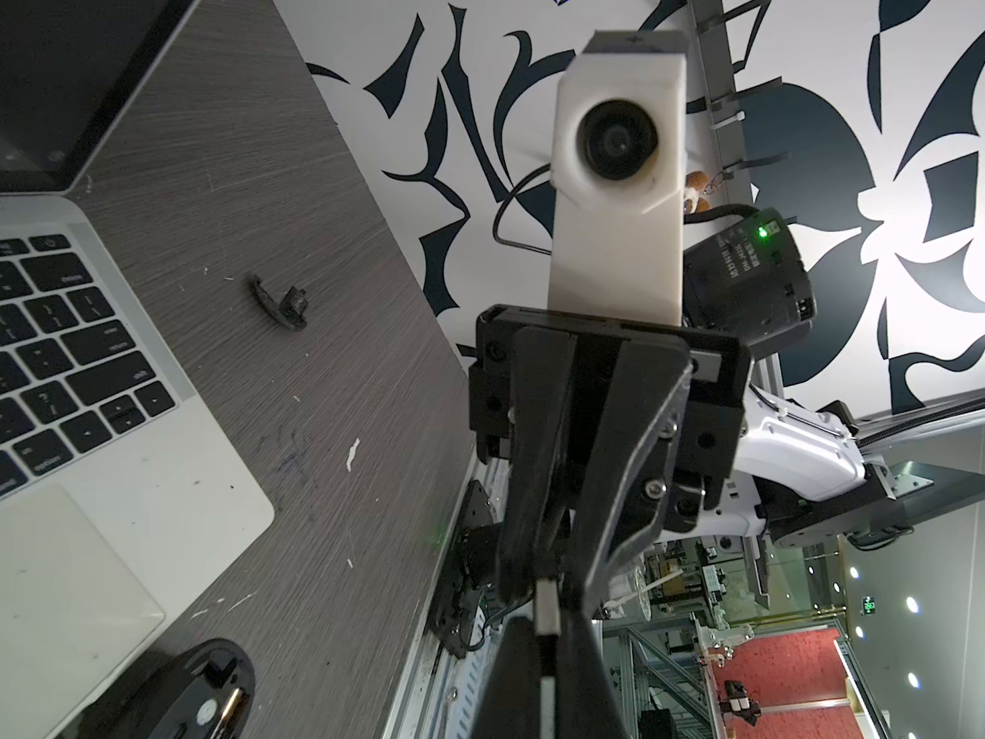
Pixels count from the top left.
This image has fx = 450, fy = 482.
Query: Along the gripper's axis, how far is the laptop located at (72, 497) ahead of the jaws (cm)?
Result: around 11.5 centimeters
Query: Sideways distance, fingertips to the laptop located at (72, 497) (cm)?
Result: 23.2 centimeters left
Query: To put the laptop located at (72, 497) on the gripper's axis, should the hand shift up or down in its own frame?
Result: down
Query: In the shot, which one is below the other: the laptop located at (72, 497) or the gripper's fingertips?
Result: the gripper's fingertips
